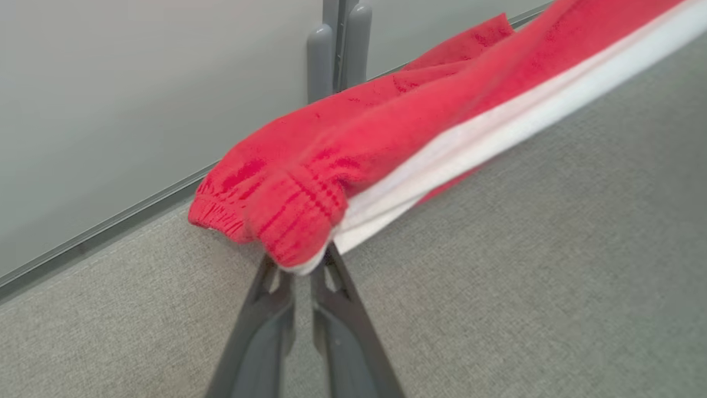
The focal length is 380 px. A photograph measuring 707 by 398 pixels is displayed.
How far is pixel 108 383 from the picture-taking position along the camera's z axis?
0.638 ft

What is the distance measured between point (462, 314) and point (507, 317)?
26mm

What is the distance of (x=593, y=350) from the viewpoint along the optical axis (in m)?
0.226

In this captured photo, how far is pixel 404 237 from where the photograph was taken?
0.836 feet

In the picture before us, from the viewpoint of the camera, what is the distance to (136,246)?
9.57 inches

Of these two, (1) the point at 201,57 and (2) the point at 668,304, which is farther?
(1) the point at 201,57

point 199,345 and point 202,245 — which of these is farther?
point 202,245

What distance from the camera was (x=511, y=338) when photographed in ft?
0.740

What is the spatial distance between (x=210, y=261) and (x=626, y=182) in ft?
0.992

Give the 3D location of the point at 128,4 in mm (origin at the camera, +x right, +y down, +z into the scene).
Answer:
(-201, -176, 312)

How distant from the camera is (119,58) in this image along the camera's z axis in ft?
1.124

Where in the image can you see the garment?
(433, 114)

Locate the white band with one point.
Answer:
(510, 114)

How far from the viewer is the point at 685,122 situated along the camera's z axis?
1.117 ft

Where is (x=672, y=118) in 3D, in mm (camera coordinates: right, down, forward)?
(271, -69, 341)

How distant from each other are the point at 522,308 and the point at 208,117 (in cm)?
41.7

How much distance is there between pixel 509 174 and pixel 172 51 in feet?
1.128

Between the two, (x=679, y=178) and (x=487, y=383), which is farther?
(x=679, y=178)

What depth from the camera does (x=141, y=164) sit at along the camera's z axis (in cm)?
46.8
